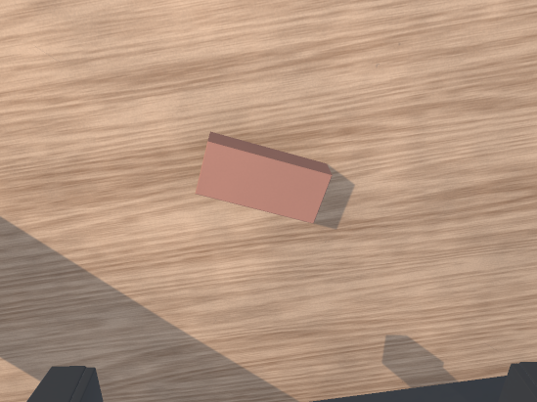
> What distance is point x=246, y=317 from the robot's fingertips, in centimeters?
Looks like 15 cm.
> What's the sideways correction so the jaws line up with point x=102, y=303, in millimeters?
Looks like 96 mm left.
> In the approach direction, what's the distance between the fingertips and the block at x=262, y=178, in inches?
Estimated 4 in.
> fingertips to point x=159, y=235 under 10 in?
Yes.
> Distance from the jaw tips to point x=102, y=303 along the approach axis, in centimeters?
13 cm from the fingertips.
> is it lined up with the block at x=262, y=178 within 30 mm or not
Yes.
